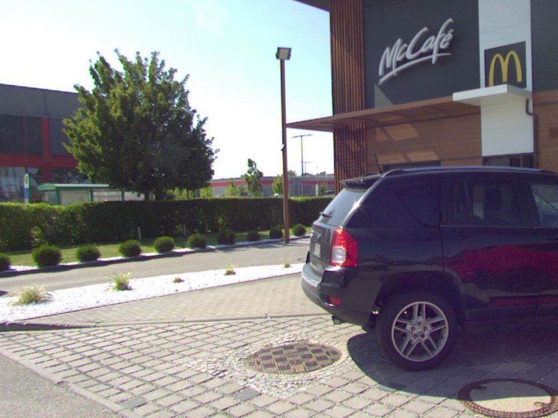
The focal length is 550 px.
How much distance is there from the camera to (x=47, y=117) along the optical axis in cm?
5553

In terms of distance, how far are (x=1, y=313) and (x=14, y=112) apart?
5132 cm

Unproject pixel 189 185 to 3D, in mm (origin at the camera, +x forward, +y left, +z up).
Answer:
(20257, 3077, 809)

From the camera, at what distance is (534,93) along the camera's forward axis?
14516 millimetres

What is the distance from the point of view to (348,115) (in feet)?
65.2

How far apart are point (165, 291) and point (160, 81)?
1441 centimetres

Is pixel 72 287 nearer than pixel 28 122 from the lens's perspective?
Yes

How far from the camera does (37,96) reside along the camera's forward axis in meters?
55.0

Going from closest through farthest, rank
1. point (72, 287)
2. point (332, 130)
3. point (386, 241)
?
point (386, 241) → point (72, 287) → point (332, 130)

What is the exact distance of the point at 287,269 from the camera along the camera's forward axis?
1056 cm

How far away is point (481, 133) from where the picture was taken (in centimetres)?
1576

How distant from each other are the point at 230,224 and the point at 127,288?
14.1m

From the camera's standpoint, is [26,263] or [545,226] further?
[26,263]

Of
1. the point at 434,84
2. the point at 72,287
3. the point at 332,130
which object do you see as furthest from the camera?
the point at 332,130

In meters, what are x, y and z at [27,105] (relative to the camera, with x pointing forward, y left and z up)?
(54.56, 22.69, 9.30)

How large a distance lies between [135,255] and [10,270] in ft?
9.09

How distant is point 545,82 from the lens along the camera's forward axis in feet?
46.8

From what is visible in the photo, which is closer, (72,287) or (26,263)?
(72,287)

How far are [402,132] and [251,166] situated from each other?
144 ft

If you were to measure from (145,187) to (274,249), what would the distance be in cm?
649

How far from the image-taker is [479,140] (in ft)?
52.1

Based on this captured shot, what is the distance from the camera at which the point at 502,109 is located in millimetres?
15298

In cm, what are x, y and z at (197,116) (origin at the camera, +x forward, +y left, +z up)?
(2089, 292, 333)
